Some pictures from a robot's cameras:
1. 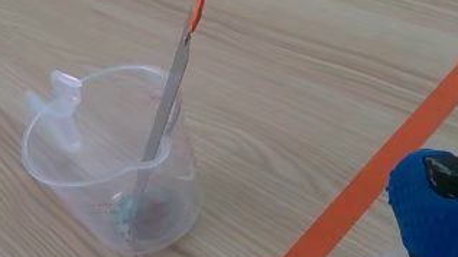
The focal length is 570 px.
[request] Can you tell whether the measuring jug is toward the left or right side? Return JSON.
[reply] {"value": "left"}
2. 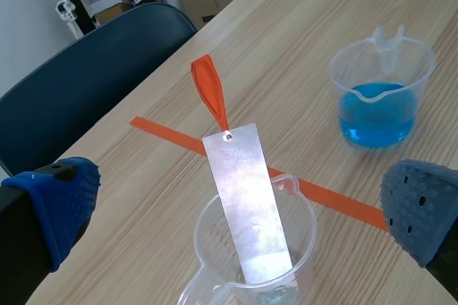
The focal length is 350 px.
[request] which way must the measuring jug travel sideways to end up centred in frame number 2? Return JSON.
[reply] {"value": "left"}
